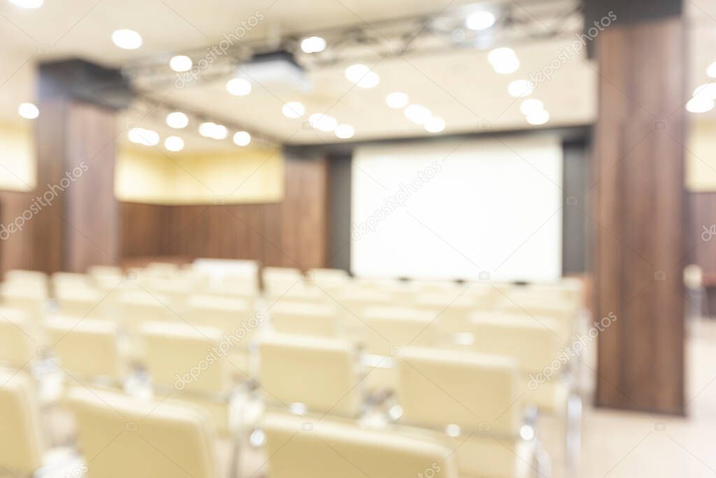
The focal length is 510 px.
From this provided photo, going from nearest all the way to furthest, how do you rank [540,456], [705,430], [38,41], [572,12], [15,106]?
1. [540,456]
2. [705,430]
3. [572,12]
4. [38,41]
5. [15,106]

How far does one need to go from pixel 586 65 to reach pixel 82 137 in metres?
8.15

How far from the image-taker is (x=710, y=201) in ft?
35.7

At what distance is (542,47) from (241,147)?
33.9 ft

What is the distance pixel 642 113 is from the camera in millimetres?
4715

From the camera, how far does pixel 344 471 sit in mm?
1462

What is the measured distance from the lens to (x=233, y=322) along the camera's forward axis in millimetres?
4129

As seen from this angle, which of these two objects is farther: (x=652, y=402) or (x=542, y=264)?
(x=542, y=264)

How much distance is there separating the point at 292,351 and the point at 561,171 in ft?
36.4

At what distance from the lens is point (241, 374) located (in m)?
4.15

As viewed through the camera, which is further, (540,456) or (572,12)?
(572,12)

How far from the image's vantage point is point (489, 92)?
9.34m

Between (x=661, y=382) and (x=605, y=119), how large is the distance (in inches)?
97.7

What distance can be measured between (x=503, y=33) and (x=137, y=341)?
19.3 feet

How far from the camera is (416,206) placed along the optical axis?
542 inches

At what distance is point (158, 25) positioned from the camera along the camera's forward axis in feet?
22.7

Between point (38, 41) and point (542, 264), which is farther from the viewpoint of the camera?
point (542, 264)

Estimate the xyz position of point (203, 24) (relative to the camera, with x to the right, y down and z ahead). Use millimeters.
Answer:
(-2096, -2905, 6871)

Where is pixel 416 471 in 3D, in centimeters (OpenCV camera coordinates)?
(15, 61, 134)

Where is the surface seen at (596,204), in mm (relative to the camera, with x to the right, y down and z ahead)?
(2302, -337, 4895)

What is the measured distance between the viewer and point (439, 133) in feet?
42.5

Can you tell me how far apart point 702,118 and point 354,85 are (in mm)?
8053

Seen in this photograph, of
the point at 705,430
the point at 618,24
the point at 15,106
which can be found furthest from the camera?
the point at 15,106
